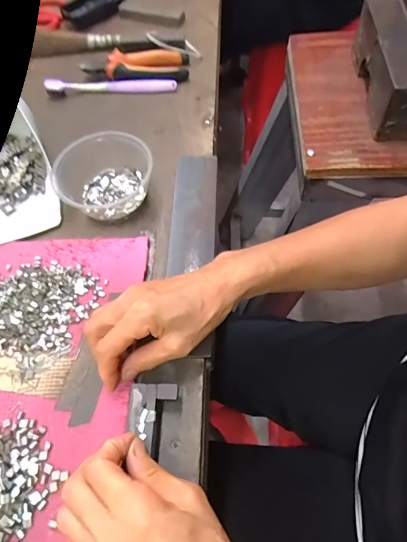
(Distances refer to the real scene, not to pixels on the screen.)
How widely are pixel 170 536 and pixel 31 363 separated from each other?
20.2 centimetres

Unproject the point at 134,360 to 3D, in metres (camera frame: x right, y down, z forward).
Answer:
(-0.057, 0.074, 0.318)

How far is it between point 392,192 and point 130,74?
39.9 centimetres

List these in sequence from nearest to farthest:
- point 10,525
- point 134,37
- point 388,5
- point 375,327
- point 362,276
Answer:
1. point 10,525
2. point 362,276
3. point 375,327
4. point 388,5
5. point 134,37

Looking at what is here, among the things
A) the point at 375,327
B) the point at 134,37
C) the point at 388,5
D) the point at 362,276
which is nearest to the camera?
the point at 362,276

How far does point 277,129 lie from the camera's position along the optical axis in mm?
763

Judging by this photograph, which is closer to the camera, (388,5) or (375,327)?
(375,327)

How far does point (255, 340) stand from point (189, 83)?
0.364m

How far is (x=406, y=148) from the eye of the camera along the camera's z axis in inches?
19.68

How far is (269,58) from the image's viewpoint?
3.721ft

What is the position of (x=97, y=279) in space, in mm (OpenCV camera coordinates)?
(-107, 9, 386)

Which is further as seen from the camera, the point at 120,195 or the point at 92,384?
the point at 120,195

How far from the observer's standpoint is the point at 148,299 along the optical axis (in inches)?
11.68

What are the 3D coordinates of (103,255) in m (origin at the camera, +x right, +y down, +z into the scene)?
(-0.105, -0.016, 0.403)

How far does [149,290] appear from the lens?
0.306 m

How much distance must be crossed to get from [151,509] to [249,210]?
885 millimetres

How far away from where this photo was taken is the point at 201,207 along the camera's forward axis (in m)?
0.430

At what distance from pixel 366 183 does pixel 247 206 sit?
0.521m

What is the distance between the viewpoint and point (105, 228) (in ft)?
1.420

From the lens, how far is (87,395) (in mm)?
335

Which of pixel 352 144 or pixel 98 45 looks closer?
pixel 352 144

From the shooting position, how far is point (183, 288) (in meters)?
0.303

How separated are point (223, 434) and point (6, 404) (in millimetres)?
705
